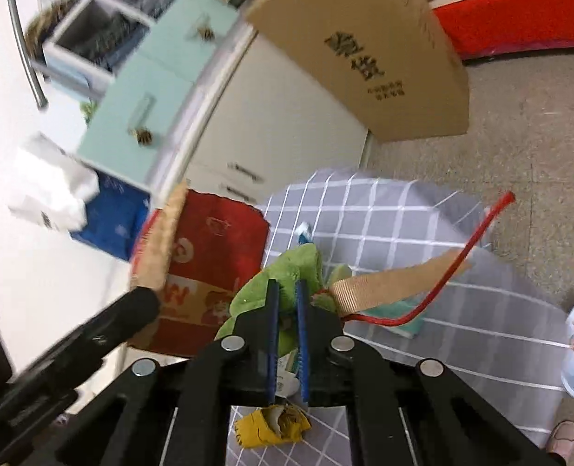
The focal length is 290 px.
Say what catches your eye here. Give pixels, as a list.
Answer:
- red cord (448, 273)
- green cloth (286, 268)
- tan ribbon (384, 285)

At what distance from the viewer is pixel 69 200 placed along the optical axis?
630 millimetres

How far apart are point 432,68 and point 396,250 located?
784 millimetres

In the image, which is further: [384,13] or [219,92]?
[219,92]

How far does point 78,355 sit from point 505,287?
27.2 cm

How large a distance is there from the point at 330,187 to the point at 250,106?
61.2cm

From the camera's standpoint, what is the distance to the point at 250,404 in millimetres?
68

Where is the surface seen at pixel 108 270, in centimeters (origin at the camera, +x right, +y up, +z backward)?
(-74.8, -16.8, -102.6)

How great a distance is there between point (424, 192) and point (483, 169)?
0.822 metres

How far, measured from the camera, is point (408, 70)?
76.2 centimetres

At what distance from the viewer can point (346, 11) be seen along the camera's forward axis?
0.603 metres

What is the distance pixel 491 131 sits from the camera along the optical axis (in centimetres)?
83.7

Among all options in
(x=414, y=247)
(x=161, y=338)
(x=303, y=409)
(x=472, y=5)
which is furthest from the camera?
(x=472, y=5)

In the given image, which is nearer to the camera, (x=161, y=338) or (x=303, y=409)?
(x=161, y=338)

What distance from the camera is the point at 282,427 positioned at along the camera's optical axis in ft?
0.795

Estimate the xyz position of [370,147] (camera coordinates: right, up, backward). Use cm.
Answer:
(38.7, 39.1, -124.1)

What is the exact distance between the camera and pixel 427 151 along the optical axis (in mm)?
1049

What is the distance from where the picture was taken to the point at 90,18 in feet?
1.964
